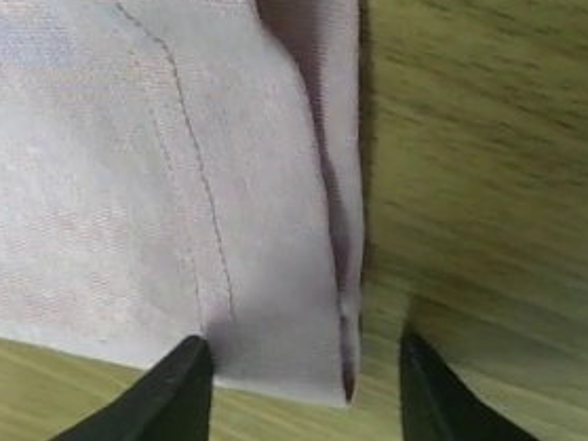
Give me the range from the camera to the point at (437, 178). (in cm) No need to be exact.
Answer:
12 cm from the camera.
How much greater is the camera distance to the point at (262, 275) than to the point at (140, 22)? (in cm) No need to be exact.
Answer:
The point at (262, 275) is 3 cm farther back.
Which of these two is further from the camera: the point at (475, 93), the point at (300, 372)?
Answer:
The point at (300, 372), it's more distant.
